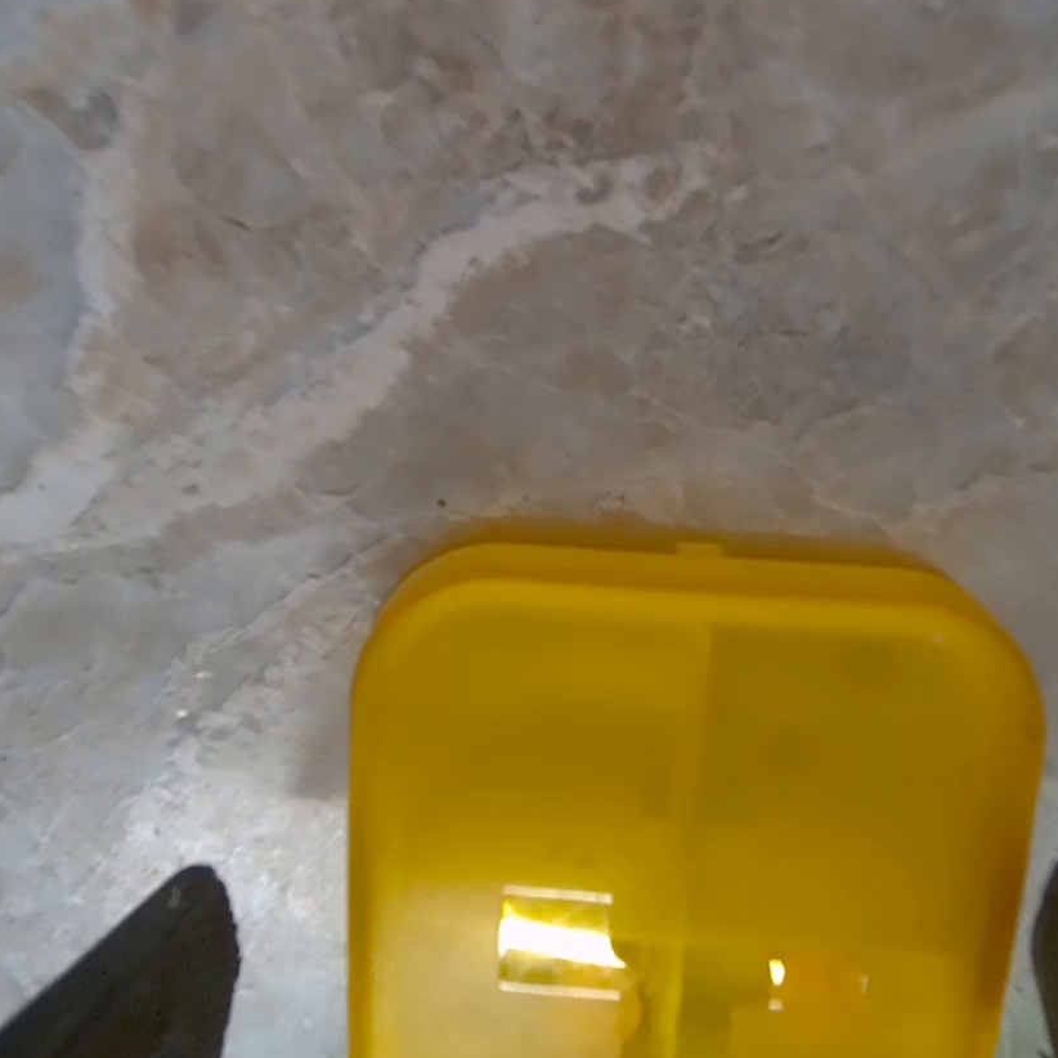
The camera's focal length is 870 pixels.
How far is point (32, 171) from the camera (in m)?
0.102
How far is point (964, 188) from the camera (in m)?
0.103
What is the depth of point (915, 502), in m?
0.109
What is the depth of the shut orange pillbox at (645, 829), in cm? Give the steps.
Real span ≈ 7.6 cm
Opposite edges: (349, 829), (1035, 829)
Apparent span = 1035 − 349 = 686 px
Distance from the camera = focal length × real span / apparent span = 870 × 7.6 / 686 = 9.6 cm
